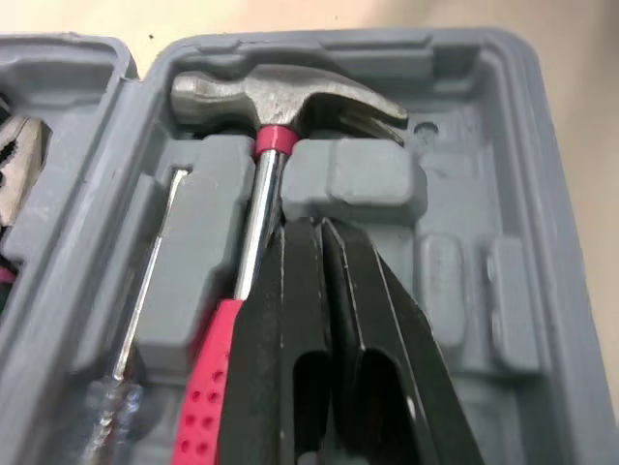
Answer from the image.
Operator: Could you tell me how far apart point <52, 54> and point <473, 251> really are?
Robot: Roughly 16 centimeters in a straight line.
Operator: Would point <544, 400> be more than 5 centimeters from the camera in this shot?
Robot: Yep
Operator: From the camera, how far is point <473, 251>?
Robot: About 9 centimeters.
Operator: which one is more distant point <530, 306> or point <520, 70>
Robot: Probably point <520, 70>.
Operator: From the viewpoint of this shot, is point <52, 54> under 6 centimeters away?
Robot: Nope
